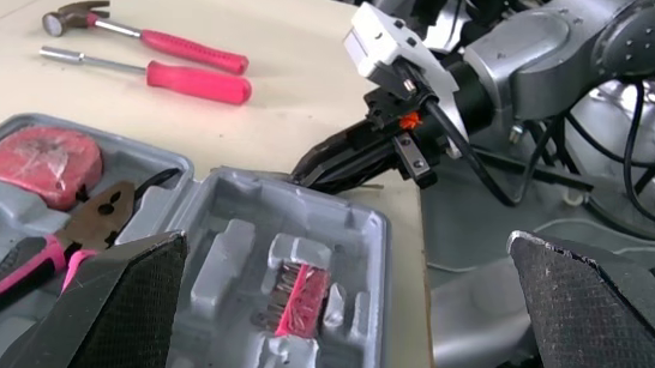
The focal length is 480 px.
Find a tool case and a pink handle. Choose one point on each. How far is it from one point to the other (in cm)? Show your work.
Tool case: pixel (251, 225), depth: about 25.9 cm
Pink handle: pixel (235, 64), depth: about 42.7 cm
Offset in the image plane: about 14.3 cm
Depth offset = 42.7 - 25.9 = 16.8 cm
Distance = sqrt(offset in the image plane^2 + depth offset^2) = sqrt(14.3^2 + 16.8^2) = 22.1 cm
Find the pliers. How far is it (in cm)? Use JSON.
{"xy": [98, 219], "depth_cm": 23.8}
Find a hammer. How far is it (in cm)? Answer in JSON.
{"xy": [80, 13], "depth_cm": 43.6}
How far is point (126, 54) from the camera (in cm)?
42.8
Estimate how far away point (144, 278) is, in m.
0.08
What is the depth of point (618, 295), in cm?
7.0
